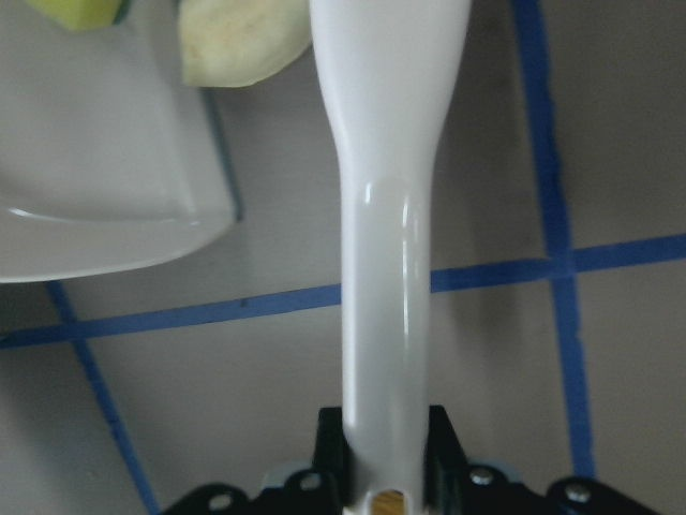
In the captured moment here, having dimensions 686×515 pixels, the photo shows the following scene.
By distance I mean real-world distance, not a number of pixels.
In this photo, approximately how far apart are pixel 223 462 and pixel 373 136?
0.22 metres

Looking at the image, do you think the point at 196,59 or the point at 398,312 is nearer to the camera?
the point at 398,312

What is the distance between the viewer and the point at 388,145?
121 millimetres

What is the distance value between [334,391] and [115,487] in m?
0.16

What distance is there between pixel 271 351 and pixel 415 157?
0.14 meters

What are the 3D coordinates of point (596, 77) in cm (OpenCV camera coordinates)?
(8.7, -6.3, 17.2)

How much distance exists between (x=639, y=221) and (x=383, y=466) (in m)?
0.13

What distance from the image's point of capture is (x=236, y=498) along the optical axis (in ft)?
0.35

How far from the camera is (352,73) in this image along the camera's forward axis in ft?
0.39

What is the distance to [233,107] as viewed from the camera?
0.20m

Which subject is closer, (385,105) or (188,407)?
(385,105)

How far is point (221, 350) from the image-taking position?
0.802ft

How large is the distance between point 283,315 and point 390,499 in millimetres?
113

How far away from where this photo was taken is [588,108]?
0.18 metres

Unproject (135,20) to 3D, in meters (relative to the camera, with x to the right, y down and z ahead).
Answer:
(-0.083, -0.094, 0.196)

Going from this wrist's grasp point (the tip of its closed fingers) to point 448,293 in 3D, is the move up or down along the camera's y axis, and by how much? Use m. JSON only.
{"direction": "up", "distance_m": 0.043}

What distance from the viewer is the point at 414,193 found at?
0.12 metres

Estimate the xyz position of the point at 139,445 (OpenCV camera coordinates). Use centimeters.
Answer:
(-11.5, 10.5, 27.9)

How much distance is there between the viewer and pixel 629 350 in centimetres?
20.3

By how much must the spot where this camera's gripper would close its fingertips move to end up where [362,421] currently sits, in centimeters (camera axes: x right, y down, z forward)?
(-0.7, -1.5, -3.0)

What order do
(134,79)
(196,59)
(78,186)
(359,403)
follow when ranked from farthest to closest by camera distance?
(78,186), (134,79), (196,59), (359,403)

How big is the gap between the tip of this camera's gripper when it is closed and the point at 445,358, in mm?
71

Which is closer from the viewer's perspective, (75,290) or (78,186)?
(78,186)

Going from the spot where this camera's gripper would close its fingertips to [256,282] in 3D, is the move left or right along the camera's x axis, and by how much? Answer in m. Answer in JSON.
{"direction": "left", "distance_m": 0.052}

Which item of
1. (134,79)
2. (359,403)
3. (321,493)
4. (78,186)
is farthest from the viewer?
(78,186)

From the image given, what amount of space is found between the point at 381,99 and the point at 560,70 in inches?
3.54

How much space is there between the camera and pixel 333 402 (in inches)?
9.53
